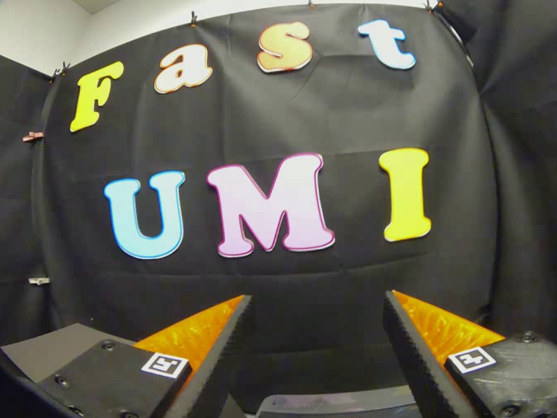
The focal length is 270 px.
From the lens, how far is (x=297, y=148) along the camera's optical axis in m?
0.778

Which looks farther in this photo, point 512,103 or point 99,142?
point 99,142

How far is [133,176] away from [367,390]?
1.198m

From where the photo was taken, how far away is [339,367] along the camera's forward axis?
0.748 metres

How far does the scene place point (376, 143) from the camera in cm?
74.9

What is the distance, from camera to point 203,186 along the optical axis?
32.02 inches

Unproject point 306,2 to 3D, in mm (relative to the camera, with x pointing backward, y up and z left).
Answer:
(-774, 955, -71)

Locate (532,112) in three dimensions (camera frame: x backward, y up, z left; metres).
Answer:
(-0.469, 0.314, -0.733)

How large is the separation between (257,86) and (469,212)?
834 millimetres

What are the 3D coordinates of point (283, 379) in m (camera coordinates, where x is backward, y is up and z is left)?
(-0.770, -0.692, 0.012)

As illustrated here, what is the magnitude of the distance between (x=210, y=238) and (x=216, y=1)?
1.142 meters

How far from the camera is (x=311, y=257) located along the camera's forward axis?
0.773 meters

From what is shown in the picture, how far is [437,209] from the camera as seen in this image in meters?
0.723

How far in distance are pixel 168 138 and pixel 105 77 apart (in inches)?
21.19

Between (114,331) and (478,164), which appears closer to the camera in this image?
(478,164)

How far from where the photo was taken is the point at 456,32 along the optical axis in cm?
67.3

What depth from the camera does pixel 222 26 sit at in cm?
81.1

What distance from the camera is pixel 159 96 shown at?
83.4 centimetres

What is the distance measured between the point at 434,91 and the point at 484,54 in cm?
27.8

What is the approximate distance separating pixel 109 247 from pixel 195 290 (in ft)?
1.266

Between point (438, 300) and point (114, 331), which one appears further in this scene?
point (114, 331)
